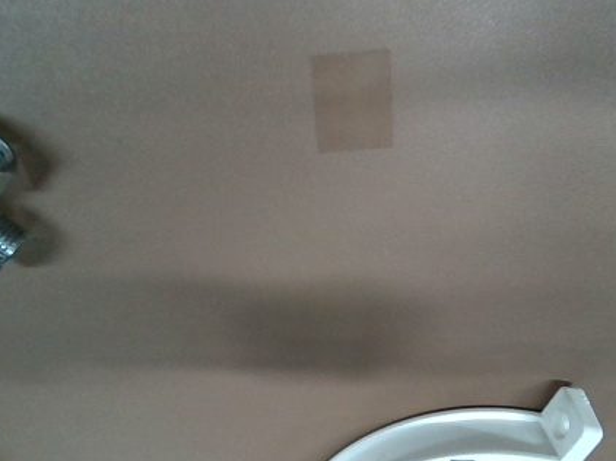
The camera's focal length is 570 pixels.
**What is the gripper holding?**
No gripper can be made out in view, and nothing is seen being held.

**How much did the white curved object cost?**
Can't tell from the photo.

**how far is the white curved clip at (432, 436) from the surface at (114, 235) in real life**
roughly 5.5 inches

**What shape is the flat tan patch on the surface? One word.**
Rectangle

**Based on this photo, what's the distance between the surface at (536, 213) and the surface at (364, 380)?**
They're about 3.5 inches apart.

